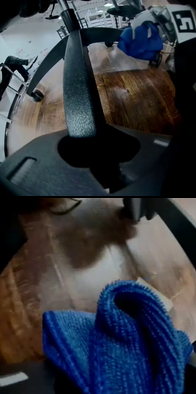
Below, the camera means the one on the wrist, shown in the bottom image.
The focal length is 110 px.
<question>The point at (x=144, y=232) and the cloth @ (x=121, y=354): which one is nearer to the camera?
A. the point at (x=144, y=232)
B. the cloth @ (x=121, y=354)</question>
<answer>B. the cloth @ (x=121, y=354)</answer>
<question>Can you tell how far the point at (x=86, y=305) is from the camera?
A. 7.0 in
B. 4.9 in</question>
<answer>A. 7.0 in</answer>
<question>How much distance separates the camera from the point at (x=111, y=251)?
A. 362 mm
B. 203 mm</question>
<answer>B. 203 mm</answer>
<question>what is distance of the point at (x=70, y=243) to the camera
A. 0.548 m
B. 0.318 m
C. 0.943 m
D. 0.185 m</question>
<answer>D. 0.185 m</answer>
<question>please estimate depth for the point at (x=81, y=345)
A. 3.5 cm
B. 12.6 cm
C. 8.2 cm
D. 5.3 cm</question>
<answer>C. 8.2 cm</answer>
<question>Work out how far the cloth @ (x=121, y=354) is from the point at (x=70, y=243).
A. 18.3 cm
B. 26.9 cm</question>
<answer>A. 18.3 cm</answer>
